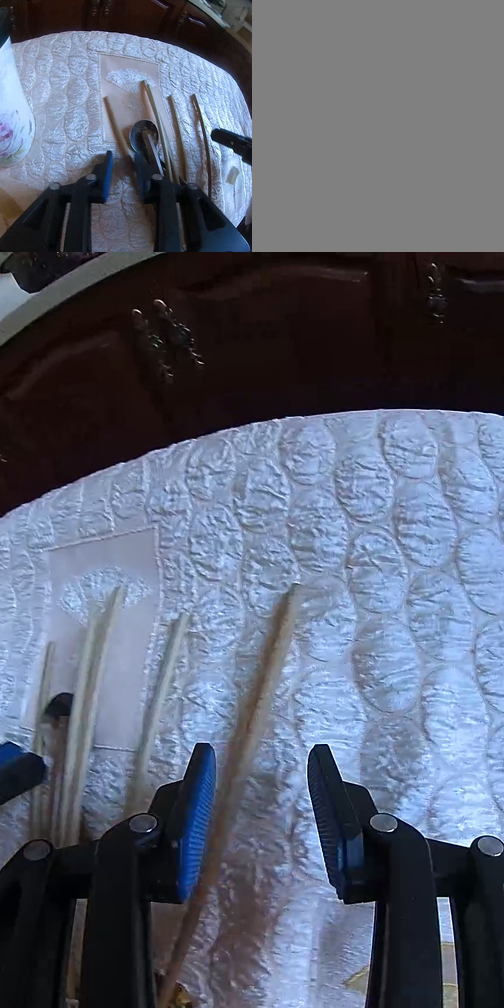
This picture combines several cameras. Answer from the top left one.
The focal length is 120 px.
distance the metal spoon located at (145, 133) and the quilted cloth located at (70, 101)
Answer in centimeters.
About 10.1 cm.

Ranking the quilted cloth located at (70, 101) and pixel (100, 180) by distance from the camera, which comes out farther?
The quilted cloth located at (70, 101).

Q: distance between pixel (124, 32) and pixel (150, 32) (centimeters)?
About 13.7 cm.

